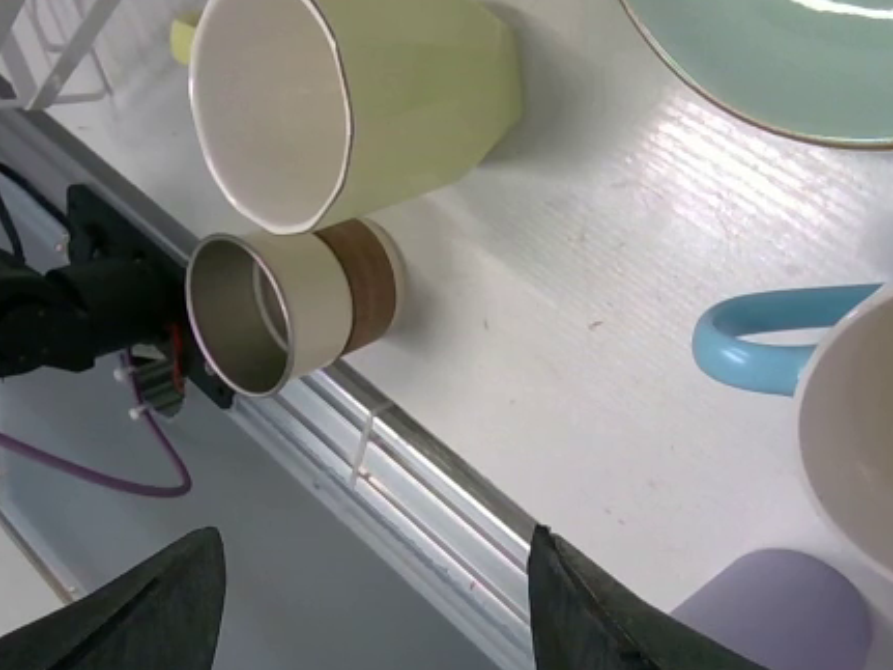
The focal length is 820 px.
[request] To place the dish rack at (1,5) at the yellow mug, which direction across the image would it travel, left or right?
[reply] right
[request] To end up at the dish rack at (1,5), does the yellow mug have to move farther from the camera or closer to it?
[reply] farther
